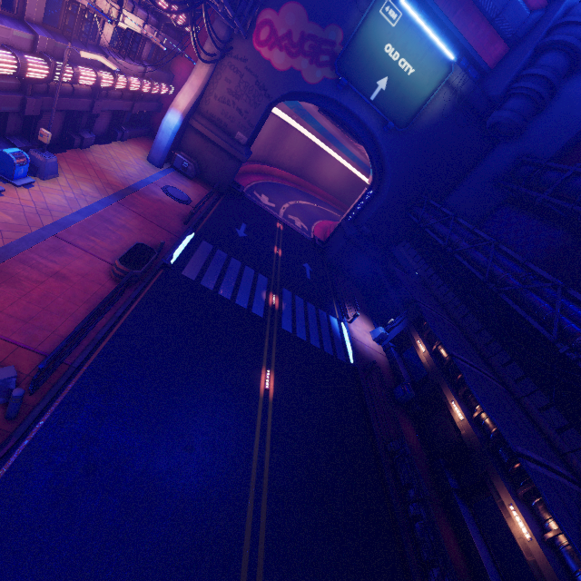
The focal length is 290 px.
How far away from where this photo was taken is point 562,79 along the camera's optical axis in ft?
73.9

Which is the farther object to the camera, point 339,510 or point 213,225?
point 213,225

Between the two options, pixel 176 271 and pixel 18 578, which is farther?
pixel 176 271

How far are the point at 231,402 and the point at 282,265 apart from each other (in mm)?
14138

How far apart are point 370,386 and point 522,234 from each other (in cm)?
1635

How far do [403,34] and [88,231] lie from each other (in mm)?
24546

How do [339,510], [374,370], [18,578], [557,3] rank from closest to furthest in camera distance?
[18,578]
[339,510]
[374,370]
[557,3]

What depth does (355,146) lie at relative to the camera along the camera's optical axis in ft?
174

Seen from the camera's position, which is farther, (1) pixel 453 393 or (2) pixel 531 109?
(2) pixel 531 109

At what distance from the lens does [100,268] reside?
11.9 meters

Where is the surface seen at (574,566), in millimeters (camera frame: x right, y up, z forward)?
(9789, -9507, 10023)

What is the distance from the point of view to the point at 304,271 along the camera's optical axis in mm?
25562

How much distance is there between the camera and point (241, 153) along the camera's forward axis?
24906 mm

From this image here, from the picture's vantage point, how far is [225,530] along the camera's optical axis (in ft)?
26.5

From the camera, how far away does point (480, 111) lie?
23.7 meters

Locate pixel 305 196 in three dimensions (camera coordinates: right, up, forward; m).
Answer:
(2.69, 16.87, 52.16)

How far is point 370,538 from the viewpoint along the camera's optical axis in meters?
10.6

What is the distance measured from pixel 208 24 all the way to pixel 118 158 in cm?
991

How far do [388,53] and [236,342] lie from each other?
23475 mm

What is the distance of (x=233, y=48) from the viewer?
21.7m

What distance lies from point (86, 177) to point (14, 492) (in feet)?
49.9

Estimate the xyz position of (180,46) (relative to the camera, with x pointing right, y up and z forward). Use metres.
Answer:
(-8.57, 18.93, 22.56)

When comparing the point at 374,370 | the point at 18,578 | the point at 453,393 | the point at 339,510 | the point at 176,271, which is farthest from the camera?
the point at 374,370
